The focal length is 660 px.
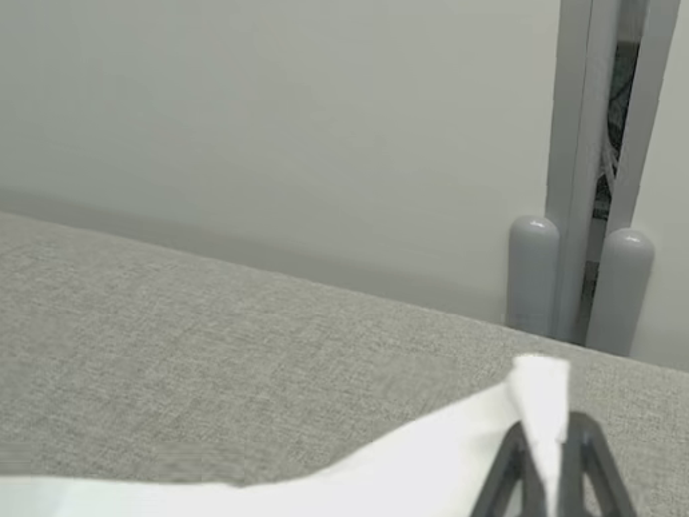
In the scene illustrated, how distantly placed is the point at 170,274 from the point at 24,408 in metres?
0.072

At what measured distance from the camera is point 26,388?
0.228 metres

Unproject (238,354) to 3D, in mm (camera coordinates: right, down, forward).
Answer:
(-33, 31, 231)

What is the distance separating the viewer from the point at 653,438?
18.5cm

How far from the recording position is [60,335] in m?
0.248

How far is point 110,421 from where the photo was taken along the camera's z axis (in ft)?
0.693

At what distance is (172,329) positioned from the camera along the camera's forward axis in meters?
0.245

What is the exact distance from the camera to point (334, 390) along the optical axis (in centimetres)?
21.3

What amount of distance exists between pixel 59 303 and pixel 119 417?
0.223 feet

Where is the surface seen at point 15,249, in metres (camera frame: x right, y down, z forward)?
(-0.121, -0.001, 0.299)

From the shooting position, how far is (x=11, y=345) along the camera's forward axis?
24.7 centimetres

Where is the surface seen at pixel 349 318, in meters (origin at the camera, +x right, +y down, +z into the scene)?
(0.001, 0.021, 0.243)

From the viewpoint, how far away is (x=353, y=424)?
20.0 cm

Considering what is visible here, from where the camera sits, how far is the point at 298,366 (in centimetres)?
22.3

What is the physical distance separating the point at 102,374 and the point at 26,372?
0.023 meters
